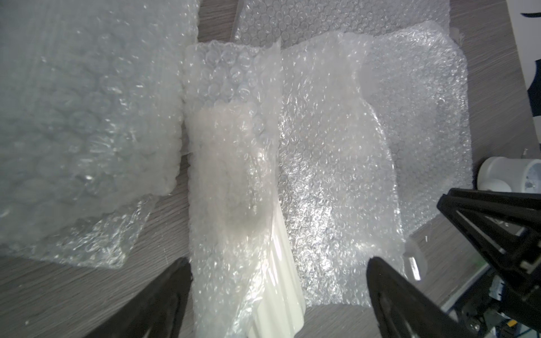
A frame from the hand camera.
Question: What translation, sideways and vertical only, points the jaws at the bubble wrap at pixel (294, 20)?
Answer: right 2.0 centimeters, then up 12.4 centimeters

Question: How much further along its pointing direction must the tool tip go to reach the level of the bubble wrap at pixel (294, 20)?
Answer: 18.6 centimeters

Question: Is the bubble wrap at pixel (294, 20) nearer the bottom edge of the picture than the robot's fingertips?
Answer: no

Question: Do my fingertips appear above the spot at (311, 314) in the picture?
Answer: yes

